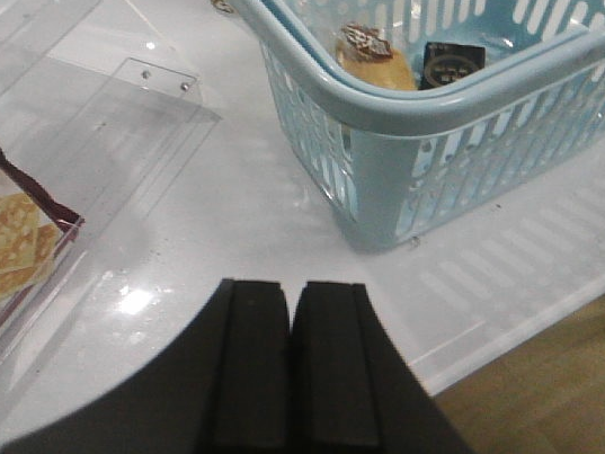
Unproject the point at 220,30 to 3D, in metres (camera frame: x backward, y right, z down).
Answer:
(-0.597, -0.090, -0.216)

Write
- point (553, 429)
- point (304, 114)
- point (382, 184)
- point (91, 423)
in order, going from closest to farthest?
point (91, 423) < point (382, 184) < point (304, 114) < point (553, 429)

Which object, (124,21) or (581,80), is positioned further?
(124,21)

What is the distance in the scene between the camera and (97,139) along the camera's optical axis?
0.517m

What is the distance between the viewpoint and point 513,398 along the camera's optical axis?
3.758 feet

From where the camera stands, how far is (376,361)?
0.291 ft

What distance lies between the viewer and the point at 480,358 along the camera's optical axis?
15.17 inches

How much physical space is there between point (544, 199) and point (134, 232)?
33.4 centimetres

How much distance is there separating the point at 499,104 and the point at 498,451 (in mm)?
989

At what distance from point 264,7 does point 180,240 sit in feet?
0.687

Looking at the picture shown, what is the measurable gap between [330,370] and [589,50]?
0.267 meters

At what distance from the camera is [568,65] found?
0.282 metres

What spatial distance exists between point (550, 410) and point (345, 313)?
118.7 centimetres

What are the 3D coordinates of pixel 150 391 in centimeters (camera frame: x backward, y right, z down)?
(-7.6, -2.1, 2.2)

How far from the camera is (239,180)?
0.479m

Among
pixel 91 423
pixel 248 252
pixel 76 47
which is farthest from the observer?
pixel 76 47

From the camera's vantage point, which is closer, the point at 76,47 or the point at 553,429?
the point at 76,47

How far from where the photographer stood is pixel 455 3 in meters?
0.511

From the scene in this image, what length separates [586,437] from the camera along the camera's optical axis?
1.099 metres

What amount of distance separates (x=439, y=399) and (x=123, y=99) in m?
0.398

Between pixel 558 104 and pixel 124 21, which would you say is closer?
pixel 558 104

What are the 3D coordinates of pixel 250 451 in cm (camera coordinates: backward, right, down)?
(-7.2, -0.7, 2.8)

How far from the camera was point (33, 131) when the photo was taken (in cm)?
52.7
